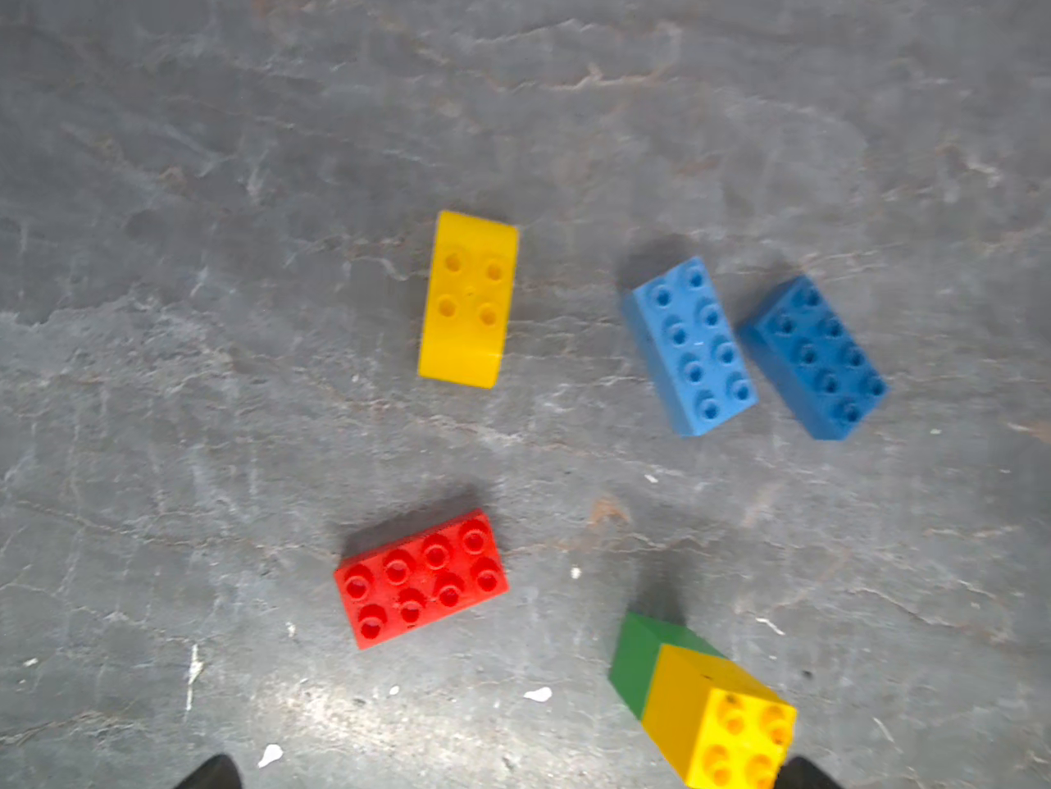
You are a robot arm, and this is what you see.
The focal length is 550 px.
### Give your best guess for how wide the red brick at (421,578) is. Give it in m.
My estimate is 0.033 meters.

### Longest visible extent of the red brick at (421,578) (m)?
It measures roughly 0.063 meters.

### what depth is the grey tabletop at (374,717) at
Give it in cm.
It's about 23.7 centimeters away.

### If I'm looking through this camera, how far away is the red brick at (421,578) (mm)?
About 217 millimeters from the camera.

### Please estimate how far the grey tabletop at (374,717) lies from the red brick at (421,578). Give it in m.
Roughly 0.067 meters.

